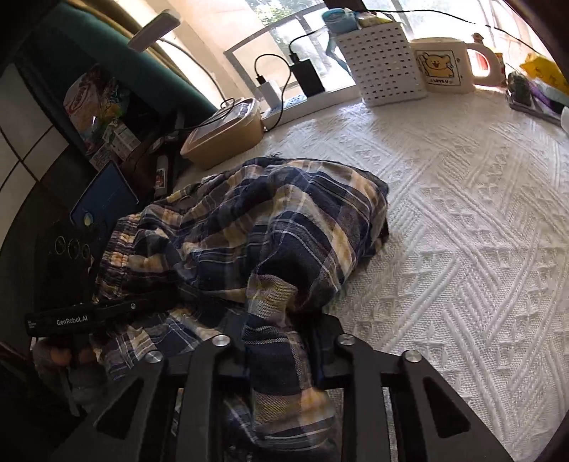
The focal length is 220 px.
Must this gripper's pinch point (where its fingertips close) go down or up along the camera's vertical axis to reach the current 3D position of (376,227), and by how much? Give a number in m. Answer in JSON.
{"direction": "up", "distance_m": 0.045}

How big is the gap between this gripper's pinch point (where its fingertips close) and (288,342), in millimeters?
49

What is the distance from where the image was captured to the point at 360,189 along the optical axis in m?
0.102

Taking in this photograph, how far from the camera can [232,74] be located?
1525 millimetres

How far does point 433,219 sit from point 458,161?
6.9 cm

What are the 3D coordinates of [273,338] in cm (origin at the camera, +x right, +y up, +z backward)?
(-0.4, -3.7, -8.0)

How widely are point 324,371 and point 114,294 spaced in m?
0.192

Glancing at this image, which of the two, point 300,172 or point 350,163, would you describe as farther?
point 350,163

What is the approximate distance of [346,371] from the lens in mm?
66

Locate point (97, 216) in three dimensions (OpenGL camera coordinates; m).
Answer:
(-0.506, 0.075, -0.438)

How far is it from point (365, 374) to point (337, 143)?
230 millimetres

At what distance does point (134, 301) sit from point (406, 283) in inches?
7.53

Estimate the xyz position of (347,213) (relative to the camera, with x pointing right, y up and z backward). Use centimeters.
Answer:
(3.0, 1.4, -9.7)

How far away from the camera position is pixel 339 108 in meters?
0.287

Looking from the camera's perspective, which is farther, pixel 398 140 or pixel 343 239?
pixel 398 140

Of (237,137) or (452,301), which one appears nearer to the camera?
(452,301)

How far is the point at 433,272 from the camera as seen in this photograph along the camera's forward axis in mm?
100

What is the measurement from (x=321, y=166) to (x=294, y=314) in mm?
76

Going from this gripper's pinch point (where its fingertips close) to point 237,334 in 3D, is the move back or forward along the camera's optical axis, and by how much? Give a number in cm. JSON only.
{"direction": "back", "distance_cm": 4.4}

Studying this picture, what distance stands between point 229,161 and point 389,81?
0.941 ft

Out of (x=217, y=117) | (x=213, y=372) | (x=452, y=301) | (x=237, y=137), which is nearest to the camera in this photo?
(x=213, y=372)

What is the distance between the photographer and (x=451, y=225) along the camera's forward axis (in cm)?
10.6

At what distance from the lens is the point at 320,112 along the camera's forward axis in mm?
311

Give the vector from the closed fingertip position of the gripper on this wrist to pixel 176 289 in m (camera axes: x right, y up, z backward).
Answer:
(-0.084, 0.001, -0.026)

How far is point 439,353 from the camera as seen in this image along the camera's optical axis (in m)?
0.075

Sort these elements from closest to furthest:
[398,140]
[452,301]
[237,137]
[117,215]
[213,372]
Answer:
[213,372]
[452,301]
[398,140]
[237,137]
[117,215]

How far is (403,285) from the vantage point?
106 millimetres
